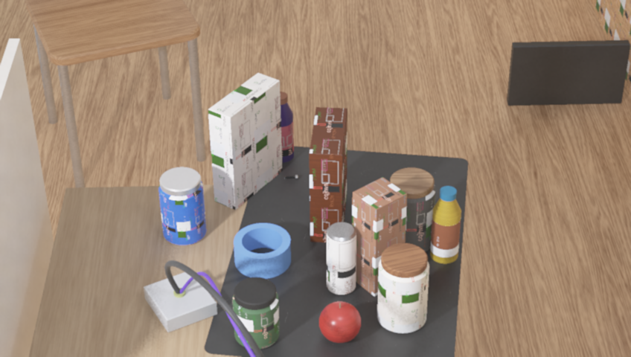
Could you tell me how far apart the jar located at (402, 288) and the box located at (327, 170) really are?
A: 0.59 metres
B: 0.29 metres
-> B
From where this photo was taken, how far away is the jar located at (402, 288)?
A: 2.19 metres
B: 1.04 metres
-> A
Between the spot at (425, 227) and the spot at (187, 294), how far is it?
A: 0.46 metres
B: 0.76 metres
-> A
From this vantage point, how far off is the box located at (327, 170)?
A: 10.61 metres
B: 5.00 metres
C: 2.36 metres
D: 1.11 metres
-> C
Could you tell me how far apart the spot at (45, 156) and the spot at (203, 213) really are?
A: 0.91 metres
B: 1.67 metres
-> B
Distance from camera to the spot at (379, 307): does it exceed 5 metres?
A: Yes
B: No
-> B
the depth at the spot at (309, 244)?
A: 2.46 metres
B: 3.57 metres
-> A
